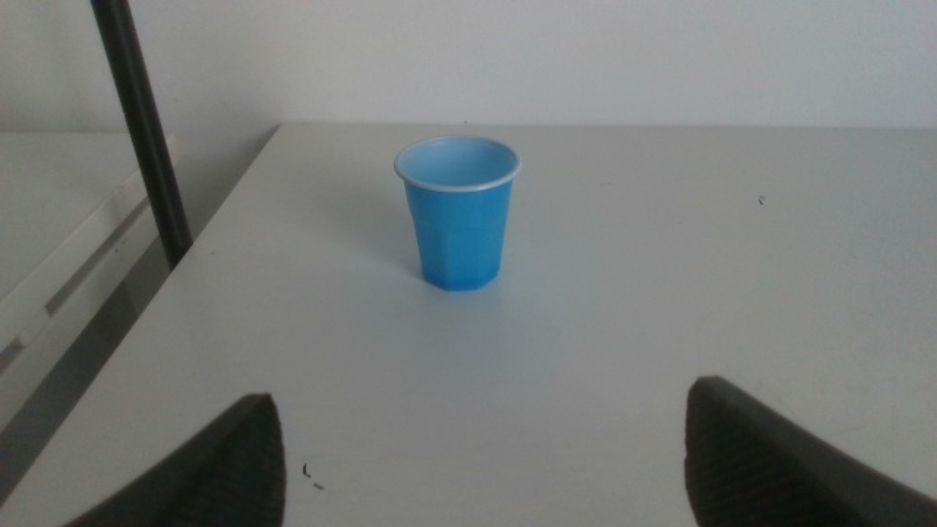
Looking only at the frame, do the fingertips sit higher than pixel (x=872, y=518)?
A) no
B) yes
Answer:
B) yes
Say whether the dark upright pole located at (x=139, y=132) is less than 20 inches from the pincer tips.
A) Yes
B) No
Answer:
A) Yes
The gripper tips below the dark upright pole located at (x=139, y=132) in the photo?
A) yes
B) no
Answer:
A) yes
